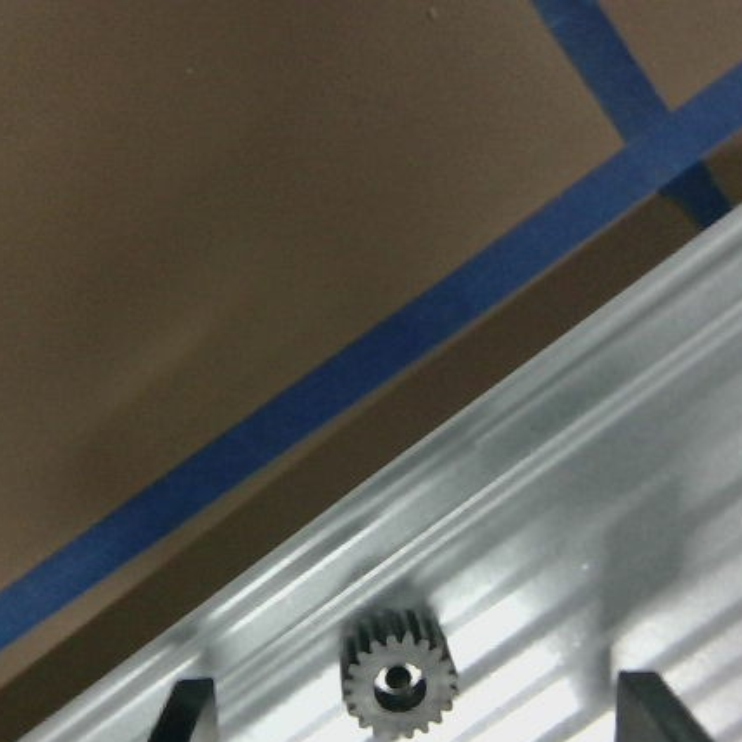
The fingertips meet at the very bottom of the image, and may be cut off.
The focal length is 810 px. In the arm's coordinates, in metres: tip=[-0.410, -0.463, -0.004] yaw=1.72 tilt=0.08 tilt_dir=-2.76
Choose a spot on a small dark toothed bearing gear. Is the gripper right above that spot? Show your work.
Small dark toothed bearing gear: at (396, 678)
Where the gripper would land: (413, 706)
Error right in the picture: about -0.004 m
Error up in the picture: about 0.007 m
Picture right, in the arm's axes = (cos(yaw), sin(yaw)) = (cos(1.72), sin(1.72)) = (-0.149, 0.989)
Picture up, in the arm's axes = (-sin(yaw), cos(yaw)) = (-0.989, -0.149)
Move = error right * picture right + error up * picture up = -0.004 * (-0.149, 0.989) + 0.007 * (-0.989, -0.149) = (-0.006, -0.005) m
Target = tip + move = (-0.410, -0.463) + (-0.006, -0.005) = (-0.416, -0.468) m
Distance to move = sqrt((-0.006)^2 + (-0.005)^2) = 0.008 m
Lined up (within 0.02 m)? 0.008 < 0.02, so yes
